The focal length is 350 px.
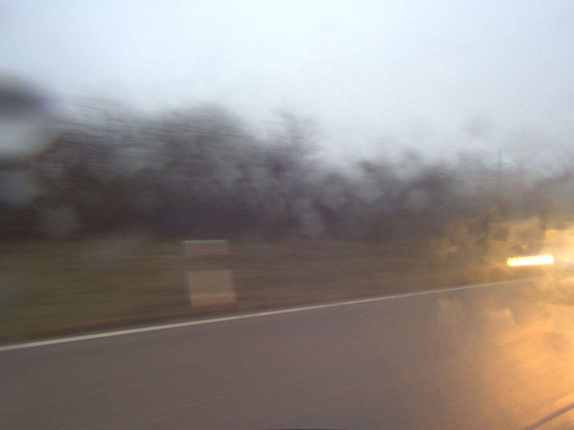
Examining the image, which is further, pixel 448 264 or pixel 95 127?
pixel 448 264

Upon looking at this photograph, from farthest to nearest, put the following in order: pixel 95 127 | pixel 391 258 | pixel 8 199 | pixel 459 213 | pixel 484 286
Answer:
pixel 459 213 → pixel 391 258 → pixel 95 127 → pixel 8 199 → pixel 484 286

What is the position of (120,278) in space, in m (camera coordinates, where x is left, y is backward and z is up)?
(3.31, -7.22, -1.23)

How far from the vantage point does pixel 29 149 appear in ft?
28.5

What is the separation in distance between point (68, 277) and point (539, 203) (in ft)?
67.5

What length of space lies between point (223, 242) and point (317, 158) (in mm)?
6617

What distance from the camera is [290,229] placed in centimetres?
1082

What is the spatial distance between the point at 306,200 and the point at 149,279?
233 inches

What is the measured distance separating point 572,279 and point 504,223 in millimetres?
10569

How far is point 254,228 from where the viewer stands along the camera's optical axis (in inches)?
410

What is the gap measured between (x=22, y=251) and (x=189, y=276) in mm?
3273

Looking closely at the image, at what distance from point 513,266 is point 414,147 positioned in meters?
6.17

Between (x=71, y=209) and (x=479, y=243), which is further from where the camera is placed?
(x=479, y=243)

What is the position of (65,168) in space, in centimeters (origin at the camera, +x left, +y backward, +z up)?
(529, -882, 108)

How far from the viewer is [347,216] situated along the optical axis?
475 inches

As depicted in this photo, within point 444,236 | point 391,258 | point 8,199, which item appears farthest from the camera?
point 444,236

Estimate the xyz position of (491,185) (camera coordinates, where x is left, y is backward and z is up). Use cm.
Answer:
(-953, -1596, 134)

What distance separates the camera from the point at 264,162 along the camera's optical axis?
11.3 metres

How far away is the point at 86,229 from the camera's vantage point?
8.47 metres

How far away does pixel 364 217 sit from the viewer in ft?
40.6

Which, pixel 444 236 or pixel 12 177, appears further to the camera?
pixel 444 236

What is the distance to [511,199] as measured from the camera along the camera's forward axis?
52.8 feet

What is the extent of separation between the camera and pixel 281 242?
10.1 m
